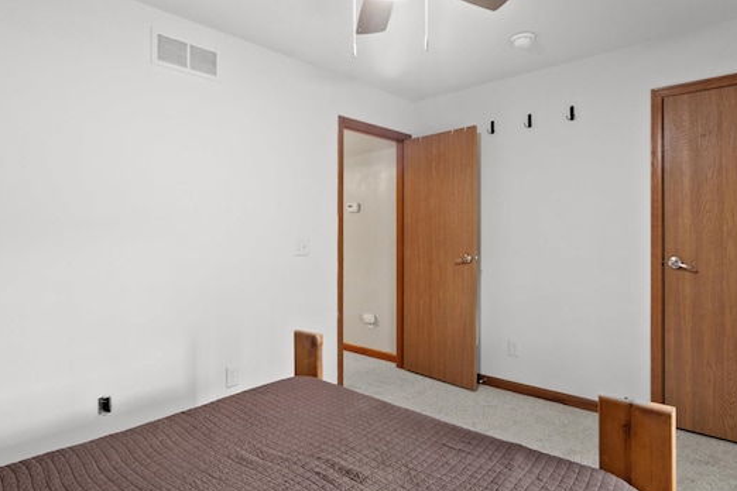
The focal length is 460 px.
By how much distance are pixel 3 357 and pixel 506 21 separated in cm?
301

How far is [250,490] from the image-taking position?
3.99ft

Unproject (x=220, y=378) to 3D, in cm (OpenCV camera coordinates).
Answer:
(-88, 80, 282)

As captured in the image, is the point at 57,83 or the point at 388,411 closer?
the point at 388,411

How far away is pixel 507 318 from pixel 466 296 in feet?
1.18

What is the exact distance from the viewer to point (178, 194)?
8.66 ft

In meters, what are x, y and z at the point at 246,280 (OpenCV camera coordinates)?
(-0.77, 0.22, 2.94)

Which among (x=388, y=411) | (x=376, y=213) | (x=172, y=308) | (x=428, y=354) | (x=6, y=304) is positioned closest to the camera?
(x=388, y=411)

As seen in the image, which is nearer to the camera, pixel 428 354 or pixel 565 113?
pixel 565 113

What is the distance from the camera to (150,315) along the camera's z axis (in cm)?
253

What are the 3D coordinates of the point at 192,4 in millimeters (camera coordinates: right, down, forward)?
(-937, -1292, 2504)

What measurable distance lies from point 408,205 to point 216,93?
1918 millimetres

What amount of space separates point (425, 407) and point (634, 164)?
85.9 inches

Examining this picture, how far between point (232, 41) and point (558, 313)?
2.88 metres

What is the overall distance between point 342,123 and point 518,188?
1.45 meters

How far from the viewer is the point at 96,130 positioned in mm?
2332

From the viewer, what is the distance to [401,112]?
13.3 feet

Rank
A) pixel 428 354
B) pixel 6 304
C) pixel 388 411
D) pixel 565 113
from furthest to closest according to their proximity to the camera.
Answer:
pixel 428 354 → pixel 565 113 → pixel 6 304 → pixel 388 411

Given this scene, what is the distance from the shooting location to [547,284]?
3356 mm

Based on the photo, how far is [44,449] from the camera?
2.19 m

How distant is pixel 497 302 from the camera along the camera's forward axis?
365 cm

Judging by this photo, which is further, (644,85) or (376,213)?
(376,213)

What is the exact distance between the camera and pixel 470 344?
3.60 meters
